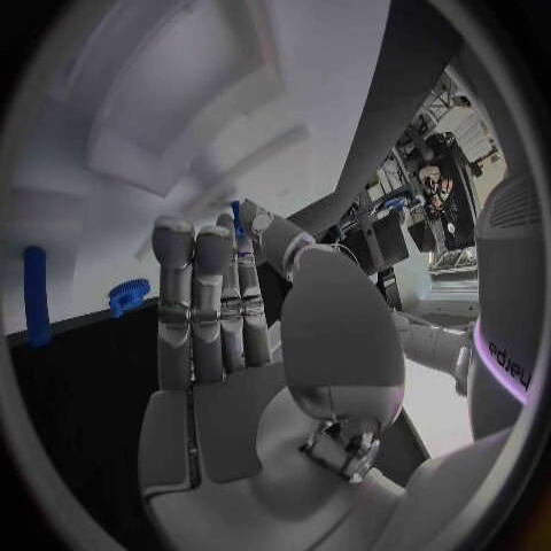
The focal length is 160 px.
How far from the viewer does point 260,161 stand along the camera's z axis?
0.325 ft

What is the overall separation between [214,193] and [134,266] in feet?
0.38

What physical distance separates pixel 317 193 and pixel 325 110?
13.7 cm

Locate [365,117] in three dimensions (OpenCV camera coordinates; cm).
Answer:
(8.2, -11.0, 9.2)

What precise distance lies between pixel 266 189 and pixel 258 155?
0.151 feet

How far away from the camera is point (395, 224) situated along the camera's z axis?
925mm

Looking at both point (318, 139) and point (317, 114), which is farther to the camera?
point (318, 139)

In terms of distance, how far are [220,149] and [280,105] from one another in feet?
0.13

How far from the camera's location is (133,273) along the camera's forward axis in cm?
14.0

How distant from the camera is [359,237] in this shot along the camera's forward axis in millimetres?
1060

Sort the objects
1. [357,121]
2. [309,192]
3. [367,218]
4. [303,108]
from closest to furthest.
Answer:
[303,108], [357,121], [309,192], [367,218]

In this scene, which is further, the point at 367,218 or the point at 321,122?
the point at 367,218

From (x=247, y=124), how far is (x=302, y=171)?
0.278ft

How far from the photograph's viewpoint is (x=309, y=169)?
5.51 inches

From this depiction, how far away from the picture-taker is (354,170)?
189 mm

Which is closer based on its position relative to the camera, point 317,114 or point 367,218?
point 317,114

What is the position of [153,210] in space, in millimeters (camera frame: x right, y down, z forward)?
(-82, -36, 85)

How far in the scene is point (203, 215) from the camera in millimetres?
124

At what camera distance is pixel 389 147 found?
0.487ft

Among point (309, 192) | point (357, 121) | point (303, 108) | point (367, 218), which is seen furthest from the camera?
point (367, 218)

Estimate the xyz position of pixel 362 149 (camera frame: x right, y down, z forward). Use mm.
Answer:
(108, -119, 142)

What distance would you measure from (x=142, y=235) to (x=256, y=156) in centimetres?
10.3

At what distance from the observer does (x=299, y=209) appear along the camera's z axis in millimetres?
241
